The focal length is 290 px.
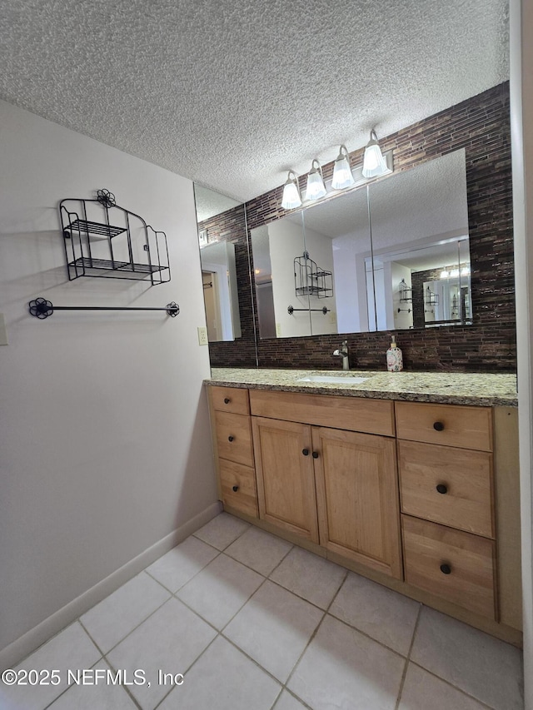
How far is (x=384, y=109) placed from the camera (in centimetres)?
141

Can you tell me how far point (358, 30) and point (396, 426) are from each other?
1.44m

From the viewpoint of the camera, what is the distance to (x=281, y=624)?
1.20 m

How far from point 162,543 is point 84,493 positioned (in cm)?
57

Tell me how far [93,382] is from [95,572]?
2.91 feet

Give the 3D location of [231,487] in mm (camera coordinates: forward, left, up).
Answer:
(1860, 223, -835)

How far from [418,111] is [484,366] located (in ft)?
4.22

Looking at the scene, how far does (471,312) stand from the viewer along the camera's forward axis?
146 centimetres

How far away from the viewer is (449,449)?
1073 mm

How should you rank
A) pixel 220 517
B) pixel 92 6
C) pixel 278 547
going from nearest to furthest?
pixel 92 6 < pixel 278 547 < pixel 220 517

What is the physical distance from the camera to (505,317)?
4.51ft

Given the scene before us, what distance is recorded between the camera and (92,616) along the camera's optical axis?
131 centimetres

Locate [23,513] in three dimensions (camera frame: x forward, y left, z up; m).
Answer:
(1.18, 0.97, -0.64)

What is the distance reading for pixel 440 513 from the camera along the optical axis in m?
1.11

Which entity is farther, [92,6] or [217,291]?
[217,291]

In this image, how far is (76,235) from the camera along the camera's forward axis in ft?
4.43

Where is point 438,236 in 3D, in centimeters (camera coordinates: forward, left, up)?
(153, -89, 61)

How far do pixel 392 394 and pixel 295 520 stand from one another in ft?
2.91

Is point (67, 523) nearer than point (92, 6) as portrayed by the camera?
No

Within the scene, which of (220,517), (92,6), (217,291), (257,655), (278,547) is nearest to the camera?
(92,6)

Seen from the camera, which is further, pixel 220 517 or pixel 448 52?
pixel 220 517

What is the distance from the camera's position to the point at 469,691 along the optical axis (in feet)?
3.10

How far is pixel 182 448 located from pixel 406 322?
4.90ft
